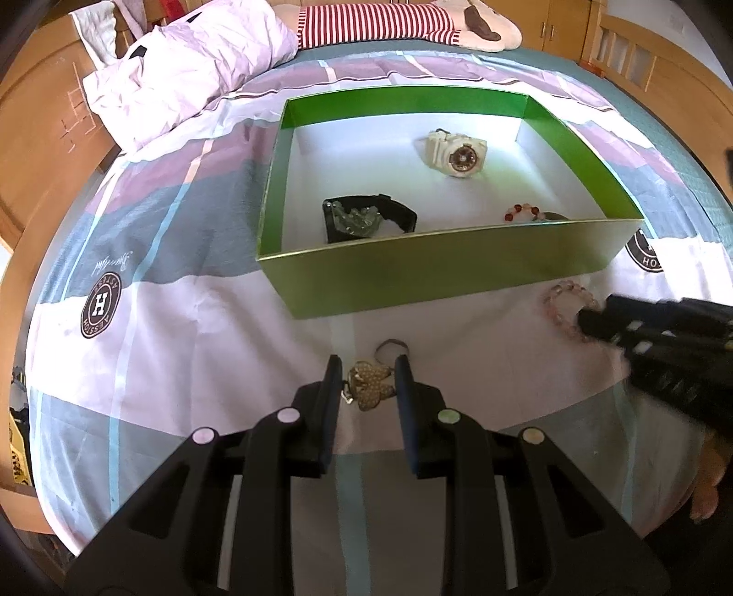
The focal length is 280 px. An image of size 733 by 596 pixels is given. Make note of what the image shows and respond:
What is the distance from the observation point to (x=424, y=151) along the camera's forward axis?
0.919 ft

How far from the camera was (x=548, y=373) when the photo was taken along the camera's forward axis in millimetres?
160

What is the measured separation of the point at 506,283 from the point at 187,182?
37.3cm

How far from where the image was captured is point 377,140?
0.283 meters

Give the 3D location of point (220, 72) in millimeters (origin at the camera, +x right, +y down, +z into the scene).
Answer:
(-312, -467, 402)

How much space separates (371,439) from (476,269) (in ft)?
0.396

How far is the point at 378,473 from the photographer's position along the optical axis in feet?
0.459

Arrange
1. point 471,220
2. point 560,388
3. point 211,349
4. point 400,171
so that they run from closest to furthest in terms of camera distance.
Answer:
1. point 560,388
2. point 211,349
3. point 471,220
4. point 400,171

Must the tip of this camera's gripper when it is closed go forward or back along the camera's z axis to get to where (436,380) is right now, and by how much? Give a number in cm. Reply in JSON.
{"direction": "forward", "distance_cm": 3.5}

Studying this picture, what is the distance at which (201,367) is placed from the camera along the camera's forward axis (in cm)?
17.5

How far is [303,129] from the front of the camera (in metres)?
0.258

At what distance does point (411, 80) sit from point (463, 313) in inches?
17.97

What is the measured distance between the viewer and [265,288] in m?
0.205

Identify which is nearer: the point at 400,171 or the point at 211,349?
the point at 211,349

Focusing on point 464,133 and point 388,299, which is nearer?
point 388,299

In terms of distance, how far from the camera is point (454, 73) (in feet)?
1.441

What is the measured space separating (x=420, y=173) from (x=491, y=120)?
12.7 centimetres

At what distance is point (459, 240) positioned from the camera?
135 mm

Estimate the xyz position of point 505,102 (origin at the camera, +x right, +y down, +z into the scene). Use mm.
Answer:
(161, -219, 242)

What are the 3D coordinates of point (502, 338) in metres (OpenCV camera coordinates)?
(0.093, 0.032, 0.175)

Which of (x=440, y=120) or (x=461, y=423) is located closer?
(x=461, y=423)

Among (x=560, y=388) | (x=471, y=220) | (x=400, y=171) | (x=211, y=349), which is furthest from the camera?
(x=400, y=171)

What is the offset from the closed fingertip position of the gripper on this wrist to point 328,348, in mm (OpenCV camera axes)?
(-24, 2, 49)

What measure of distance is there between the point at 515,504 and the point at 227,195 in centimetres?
32.7

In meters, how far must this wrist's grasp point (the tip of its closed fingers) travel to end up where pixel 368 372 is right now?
0.010

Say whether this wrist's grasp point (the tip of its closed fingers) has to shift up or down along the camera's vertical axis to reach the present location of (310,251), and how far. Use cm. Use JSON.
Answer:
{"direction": "up", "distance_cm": 5.4}

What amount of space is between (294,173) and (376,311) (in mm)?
150
